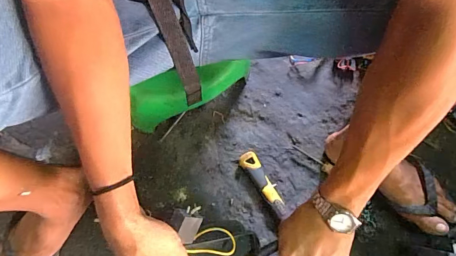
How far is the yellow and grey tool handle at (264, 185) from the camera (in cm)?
66.0
